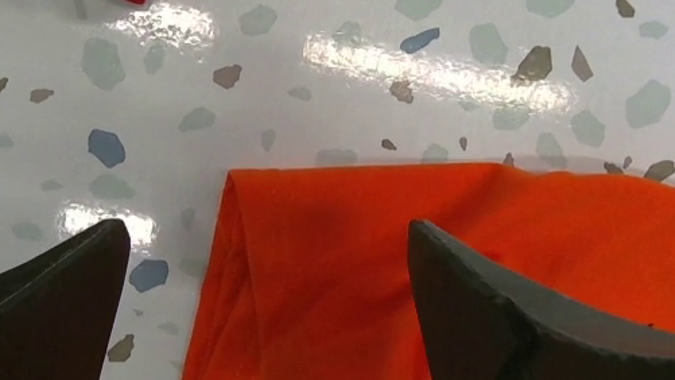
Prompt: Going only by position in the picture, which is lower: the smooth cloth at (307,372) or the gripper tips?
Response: the smooth cloth at (307,372)

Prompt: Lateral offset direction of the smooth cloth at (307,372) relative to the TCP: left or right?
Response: right

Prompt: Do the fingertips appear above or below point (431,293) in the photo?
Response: above

